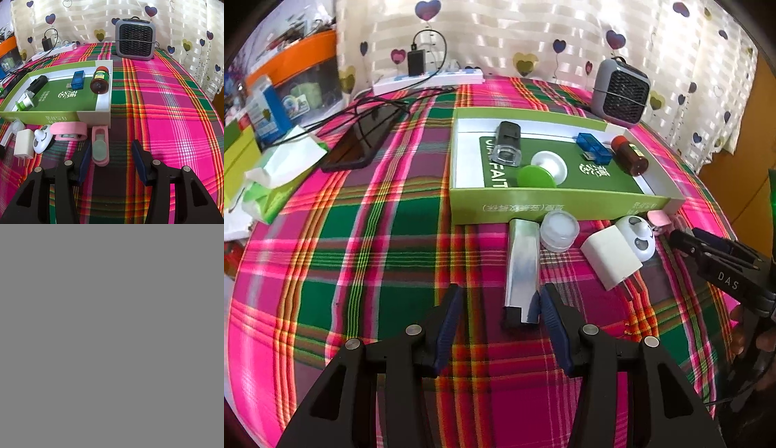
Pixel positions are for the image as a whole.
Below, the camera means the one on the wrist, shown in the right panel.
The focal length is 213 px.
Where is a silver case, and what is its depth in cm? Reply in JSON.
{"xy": [523, 267], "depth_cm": 13.0}
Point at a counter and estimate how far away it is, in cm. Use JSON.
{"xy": [369, 248], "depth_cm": 13.5}
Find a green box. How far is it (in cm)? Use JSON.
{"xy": [535, 207], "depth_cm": 14.6}
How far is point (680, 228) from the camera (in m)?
0.160
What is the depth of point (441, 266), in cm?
13.4
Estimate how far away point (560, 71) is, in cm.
44.6
